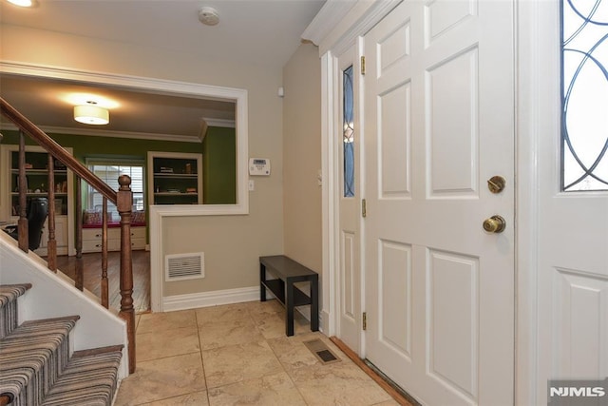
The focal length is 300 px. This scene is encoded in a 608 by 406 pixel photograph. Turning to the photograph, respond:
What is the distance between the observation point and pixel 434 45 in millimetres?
1291

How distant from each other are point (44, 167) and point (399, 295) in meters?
7.38

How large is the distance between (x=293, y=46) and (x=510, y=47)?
2.05 m

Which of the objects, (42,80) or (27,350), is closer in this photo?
(27,350)

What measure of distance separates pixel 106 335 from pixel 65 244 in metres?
5.17

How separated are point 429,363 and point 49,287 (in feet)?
6.51

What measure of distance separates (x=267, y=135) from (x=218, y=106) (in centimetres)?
152

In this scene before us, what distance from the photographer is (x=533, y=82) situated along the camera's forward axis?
96 centimetres

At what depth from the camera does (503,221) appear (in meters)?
1.04

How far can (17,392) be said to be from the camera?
1013 mm

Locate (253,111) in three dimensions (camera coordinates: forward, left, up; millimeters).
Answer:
(3023, 520, 933)

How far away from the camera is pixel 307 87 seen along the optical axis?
8.33ft

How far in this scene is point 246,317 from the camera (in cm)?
258

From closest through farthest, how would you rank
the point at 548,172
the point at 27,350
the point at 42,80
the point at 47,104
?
the point at 548,172
the point at 27,350
the point at 42,80
the point at 47,104

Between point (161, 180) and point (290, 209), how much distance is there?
185 inches

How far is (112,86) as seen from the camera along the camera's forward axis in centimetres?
262

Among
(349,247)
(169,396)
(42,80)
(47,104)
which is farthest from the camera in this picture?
(47,104)

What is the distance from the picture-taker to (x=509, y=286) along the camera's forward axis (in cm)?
103

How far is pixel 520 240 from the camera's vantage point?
100 cm

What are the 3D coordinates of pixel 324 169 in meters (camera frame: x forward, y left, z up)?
(2.17, -0.15, 0.24)

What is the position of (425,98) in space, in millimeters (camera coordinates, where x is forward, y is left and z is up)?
(1349, -553, 477)

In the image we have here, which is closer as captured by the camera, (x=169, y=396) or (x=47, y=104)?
(x=169, y=396)
